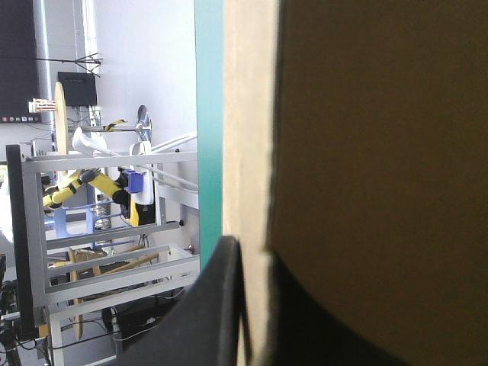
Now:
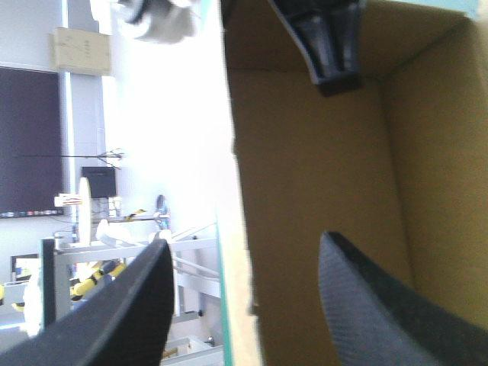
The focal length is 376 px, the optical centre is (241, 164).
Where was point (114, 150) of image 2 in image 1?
[93, 55]
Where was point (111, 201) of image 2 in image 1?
[91, 110]
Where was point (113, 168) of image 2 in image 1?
[92, 75]
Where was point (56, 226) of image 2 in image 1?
[33, 134]
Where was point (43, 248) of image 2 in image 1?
[8, 155]
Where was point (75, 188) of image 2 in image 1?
[52, 95]
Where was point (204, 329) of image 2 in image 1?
[185, 238]
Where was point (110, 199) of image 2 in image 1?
[90, 108]
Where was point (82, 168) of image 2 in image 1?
[58, 74]
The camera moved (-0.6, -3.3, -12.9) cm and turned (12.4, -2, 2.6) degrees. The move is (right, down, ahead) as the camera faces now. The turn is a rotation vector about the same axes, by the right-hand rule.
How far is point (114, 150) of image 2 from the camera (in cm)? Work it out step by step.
Match in image 1: (93, 55)
Lens distortion: small
With the camera's turn undone = (93, 55) rotated by (-12.4, 2, -2.6) degrees = (110, 146)
Parallax in x = 110 − 114 = -4 px, too small to triangulate
Estimated depth ≈ 491.5 cm
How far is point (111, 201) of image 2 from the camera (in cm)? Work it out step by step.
Match in image 1: (91, 110)
Lens distortion: small
With the camera's turn undone = (91, 110) rotated by (-12.4, 2, -2.6) degrees = (106, 198)
Parallax in x = 106 − 111 = -5 px, too small to triangulate
Estimated depth ≈ 479.3 cm
